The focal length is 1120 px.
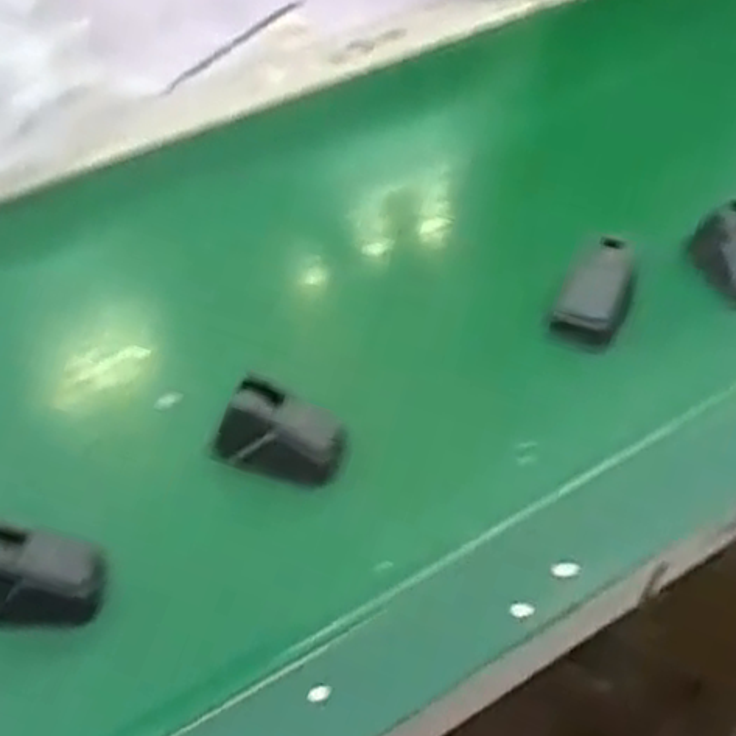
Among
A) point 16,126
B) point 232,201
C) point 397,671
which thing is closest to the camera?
point 397,671

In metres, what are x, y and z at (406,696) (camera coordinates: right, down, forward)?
(0.017, 0.153, 0.514)

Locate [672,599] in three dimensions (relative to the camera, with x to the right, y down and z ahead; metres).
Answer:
(0.333, 0.257, 1.248)

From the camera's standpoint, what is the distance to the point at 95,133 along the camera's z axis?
783mm

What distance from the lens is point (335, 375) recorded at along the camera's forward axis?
1.194 meters

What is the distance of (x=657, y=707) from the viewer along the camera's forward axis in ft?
4.030

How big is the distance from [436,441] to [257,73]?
49.8cm

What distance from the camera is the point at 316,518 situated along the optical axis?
116.0cm

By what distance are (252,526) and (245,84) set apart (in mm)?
479

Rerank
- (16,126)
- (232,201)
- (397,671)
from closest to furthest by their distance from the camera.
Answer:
(397,671)
(16,126)
(232,201)

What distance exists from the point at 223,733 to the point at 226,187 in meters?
0.589

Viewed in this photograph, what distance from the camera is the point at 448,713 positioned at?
529 millimetres

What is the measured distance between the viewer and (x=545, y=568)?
579 mm

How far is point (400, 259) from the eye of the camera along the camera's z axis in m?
1.118

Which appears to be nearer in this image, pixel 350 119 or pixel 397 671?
pixel 397 671

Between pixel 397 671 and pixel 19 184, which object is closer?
pixel 397 671

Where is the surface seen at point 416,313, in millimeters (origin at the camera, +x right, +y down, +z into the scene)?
(46, -53, 1142)

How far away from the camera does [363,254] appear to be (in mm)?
1116

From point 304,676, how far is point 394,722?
0.046 m

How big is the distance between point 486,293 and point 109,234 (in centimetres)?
40.9

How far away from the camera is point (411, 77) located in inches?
40.46

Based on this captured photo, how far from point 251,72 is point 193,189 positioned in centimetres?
13.1
